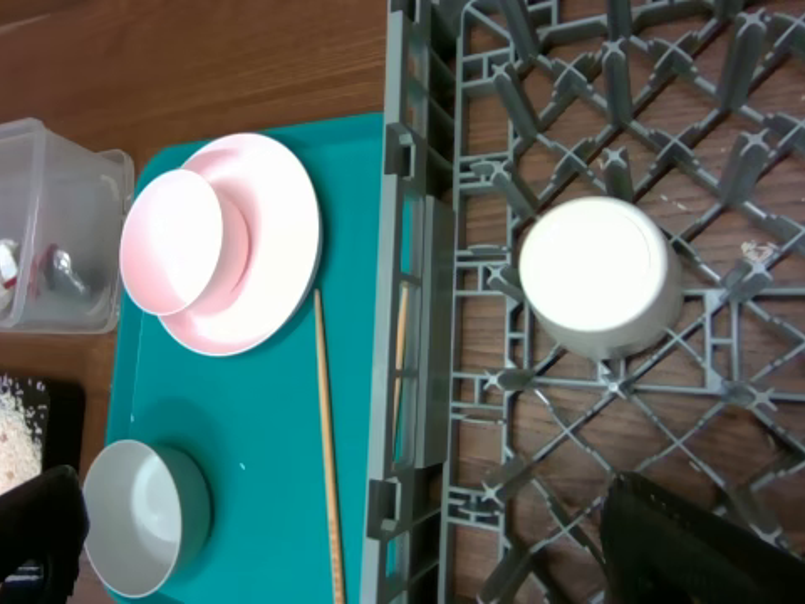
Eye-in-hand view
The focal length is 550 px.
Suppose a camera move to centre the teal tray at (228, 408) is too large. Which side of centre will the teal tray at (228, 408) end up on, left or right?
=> Right.
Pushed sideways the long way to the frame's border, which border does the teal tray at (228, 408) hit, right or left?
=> Right.
